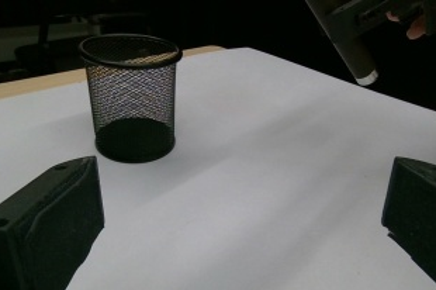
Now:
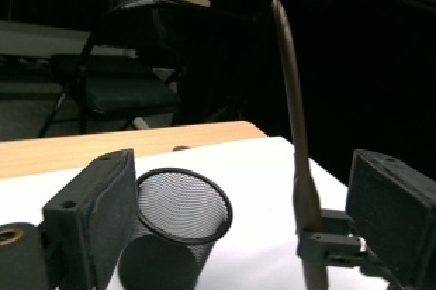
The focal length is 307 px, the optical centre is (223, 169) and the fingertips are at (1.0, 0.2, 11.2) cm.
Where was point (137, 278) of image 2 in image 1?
[114, 147]
